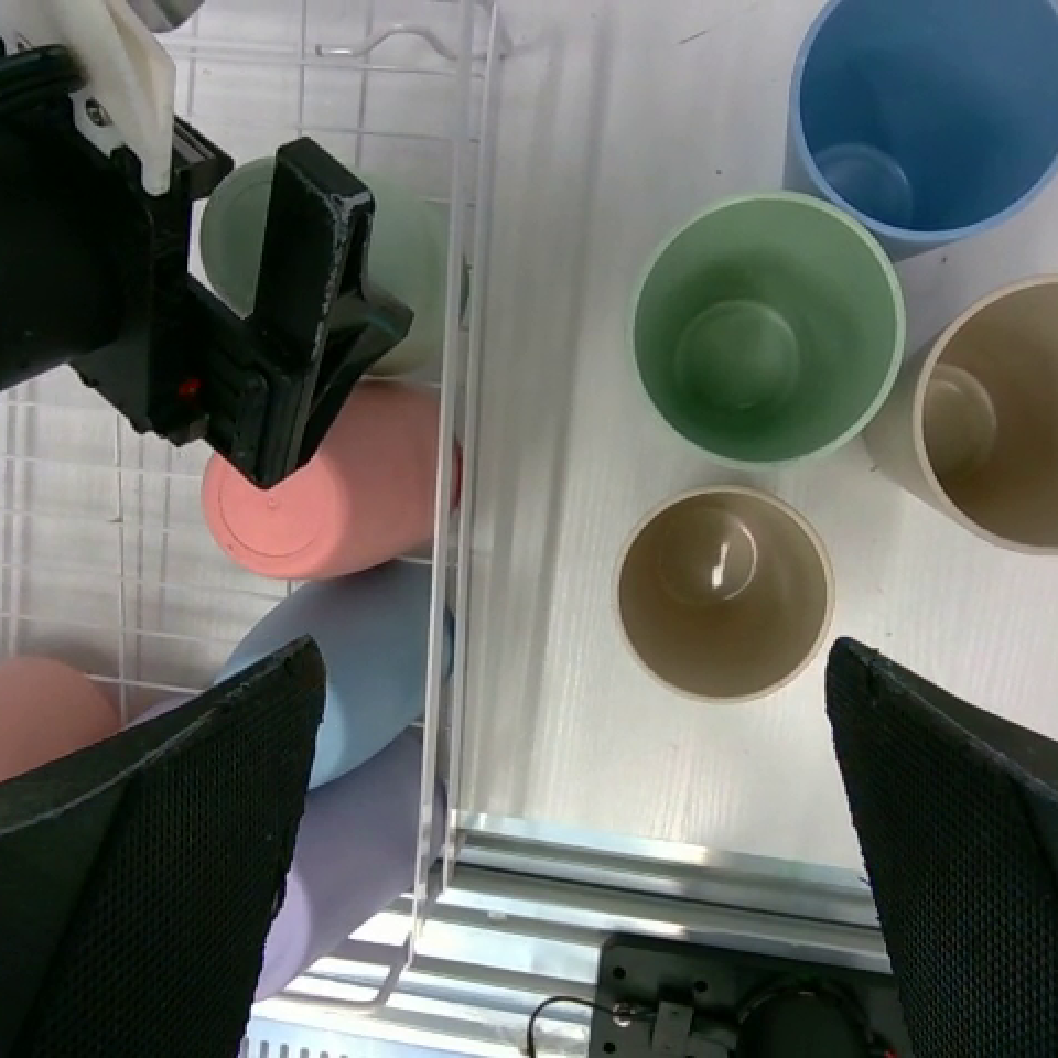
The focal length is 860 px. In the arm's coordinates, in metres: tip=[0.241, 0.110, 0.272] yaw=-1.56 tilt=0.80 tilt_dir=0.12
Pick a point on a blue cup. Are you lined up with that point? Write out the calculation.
Blue cup: at (366, 618)
Where the gripper would land if lowered vertically: (621, 556)
Gap right in the picture ≈ -0.099 m
Gap up in the picture ≈ -0.025 m
Picture right, in the arm's axes = (cos(yaw), sin(yaw)) = (cos(-1.56), sin(-1.56)) = (0.011, -1.000)
Picture up, in the arm's axes = (-sin(yaw), cos(yaw)) = (1.000, 0.011)
Move = gap right * picture right + gap up * picture up = -0.099 * (0.011, -1.000) + (-0.025) * (1.000, 0.011) = (-0.026, 0.099) m
Goal = tip + move = (0.241, 0.110) + (-0.026, 0.099) = (0.215, 0.209) m
Length of the move = sqrt((-0.026)^2 + 0.099^2) = 0.102 m
Lined up (within 0.02 m)? 0.102 >= 0.02, so no
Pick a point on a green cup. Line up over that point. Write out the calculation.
Green cup: at (768, 320)
Where the gripper would land if lowered vertically: (621, 556)
Gap right in the picture ≈ 0.061 m
Gap up in the picture ≈ 0.097 m
Picture right, in the arm's axes = (cos(yaw), sin(yaw)) = (cos(-1.56), sin(-1.56)) = (0.011, -1.000)
Picture up, in the arm's axes = (-sin(yaw), cos(yaw)) = (1.000, 0.011)
Move = gap right * picture right + gap up * picture up = 0.061 * (0.011, -1.000) + 0.097 * (1.000, 0.011) = (0.098, -0.060) m
Goal = tip + move = (0.241, 0.110) + (0.098, -0.060) = (0.339, 0.050) m
Length of the move = sqrt(0.098^2 + (-0.060)^2) = 0.115 m
Lined up before moving (within 0.02 m)? 0.115 >= 0.02, so no
